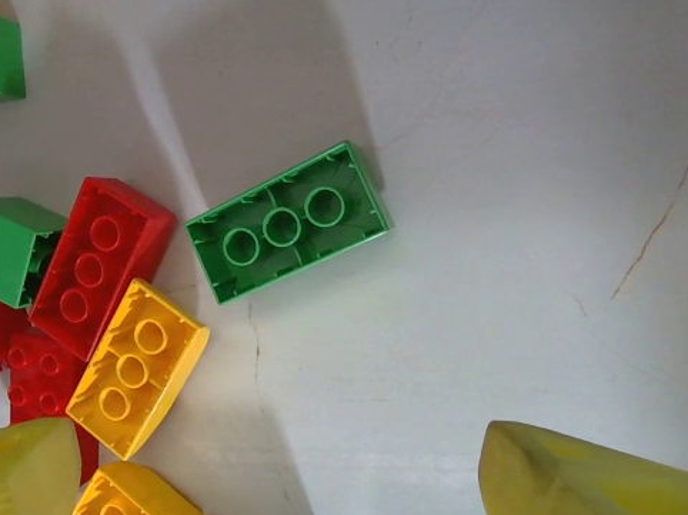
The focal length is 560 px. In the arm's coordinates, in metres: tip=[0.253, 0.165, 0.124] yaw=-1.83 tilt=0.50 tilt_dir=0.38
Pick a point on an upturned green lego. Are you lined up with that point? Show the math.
Upturned green lego: at (287, 220)
Where the gripper would land: (377, 321)
Error right in the image: about -0.028 m
Error up in the image: about 0.036 m
Image right, in the arm's axes = (cos(yaw), sin(yaw)) = (cos(-1.83), sin(-1.83)) = (-0.256, -0.967)
Image up, in the arm's axes = (-sin(yaw), cos(yaw)) = (0.967, -0.256)
Move = error right * image right + error up * image up = -0.028 * (-0.256, -0.967) + 0.036 * (0.967, -0.256) = (0.042, 0.018) m
New position = tip + move = (0.253, 0.165) + (0.042, 0.018) = (0.295, 0.183) m
Length of the move = sqrt(0.042^2 + 0.018^2) = 0.046 m
Lined up (within 0.02 m)? 0.046 >= 0.02, so no
